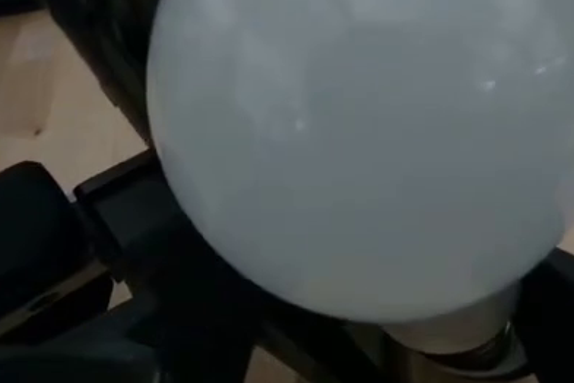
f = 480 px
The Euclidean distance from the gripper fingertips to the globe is 6.3 centimetres.
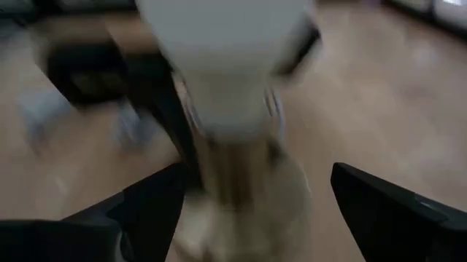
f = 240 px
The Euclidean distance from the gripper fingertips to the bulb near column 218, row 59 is 5.6 centimetres.
